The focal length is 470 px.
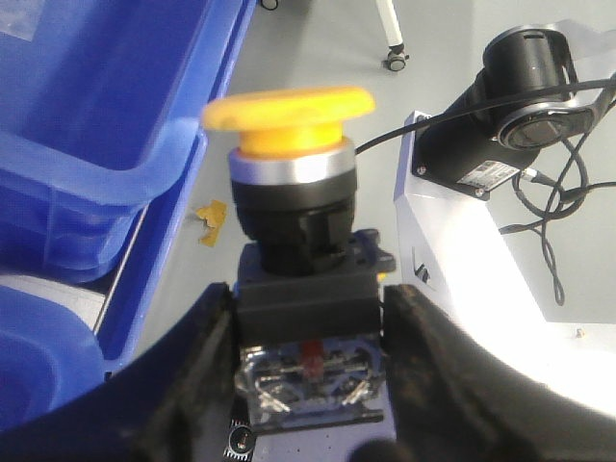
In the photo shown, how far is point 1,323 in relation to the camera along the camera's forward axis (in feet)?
0.523

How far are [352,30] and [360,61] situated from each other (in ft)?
0.436

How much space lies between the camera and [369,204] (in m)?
1.411

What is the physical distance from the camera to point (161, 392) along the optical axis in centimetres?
7.1

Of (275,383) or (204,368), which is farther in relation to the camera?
(275,383)

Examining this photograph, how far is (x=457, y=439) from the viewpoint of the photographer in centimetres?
7.4

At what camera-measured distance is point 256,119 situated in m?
0.093

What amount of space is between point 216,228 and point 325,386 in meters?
1.121

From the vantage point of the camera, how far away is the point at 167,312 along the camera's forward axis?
108.2 cm

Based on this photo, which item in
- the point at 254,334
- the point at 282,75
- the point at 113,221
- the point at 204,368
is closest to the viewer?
the point at 204,368

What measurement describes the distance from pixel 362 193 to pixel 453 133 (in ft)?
3.180

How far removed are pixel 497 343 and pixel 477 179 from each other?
164 mm

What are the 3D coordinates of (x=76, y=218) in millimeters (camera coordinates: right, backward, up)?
(-114, -233, -5)

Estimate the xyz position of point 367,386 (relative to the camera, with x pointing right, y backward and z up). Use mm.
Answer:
(14, -110, -41)

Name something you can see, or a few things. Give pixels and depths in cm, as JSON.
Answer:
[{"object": "yellow button", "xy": [290, 108], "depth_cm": 9.1}]

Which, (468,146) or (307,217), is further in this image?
(468,146)

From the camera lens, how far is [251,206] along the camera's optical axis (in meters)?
0.104

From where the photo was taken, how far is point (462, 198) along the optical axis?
508 millimetres
